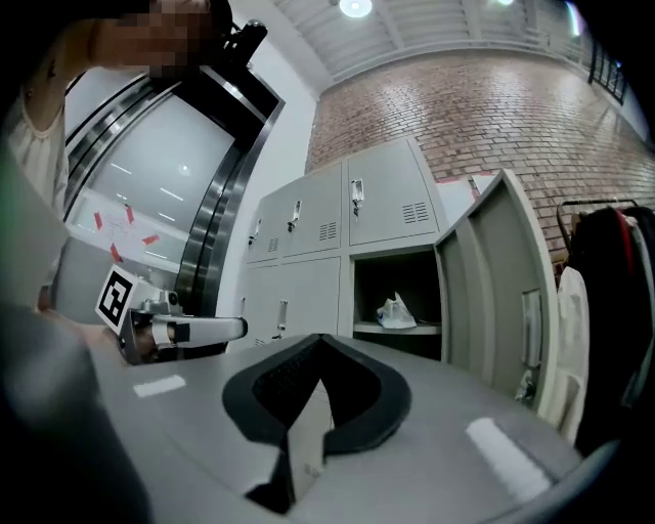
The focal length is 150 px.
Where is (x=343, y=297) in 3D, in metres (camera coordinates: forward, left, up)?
(0.444, -0.047, -0.110)

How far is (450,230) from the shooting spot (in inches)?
10.87

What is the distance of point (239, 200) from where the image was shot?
0.802 m

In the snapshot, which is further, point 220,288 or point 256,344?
point 220,288

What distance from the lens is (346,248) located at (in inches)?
19.18

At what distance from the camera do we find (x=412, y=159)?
0.448 meters

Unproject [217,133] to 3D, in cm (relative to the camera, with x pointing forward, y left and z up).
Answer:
(86.5, 87.4, 100.6)

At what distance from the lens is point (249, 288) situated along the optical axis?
69.2cm

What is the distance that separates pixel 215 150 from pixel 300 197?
893mm

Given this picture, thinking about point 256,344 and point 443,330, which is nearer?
point 443,330

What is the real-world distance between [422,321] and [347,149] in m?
1.458

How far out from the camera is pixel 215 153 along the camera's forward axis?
0.862 meters

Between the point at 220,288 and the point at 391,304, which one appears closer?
the point at 391,304

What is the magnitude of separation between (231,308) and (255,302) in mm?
196

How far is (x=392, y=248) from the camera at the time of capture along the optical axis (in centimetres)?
41.1

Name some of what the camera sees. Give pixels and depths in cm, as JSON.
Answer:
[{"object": "bag", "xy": [398, 310], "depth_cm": 38.4}]

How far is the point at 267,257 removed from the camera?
683mm

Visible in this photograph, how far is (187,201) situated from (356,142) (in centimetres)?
141.8
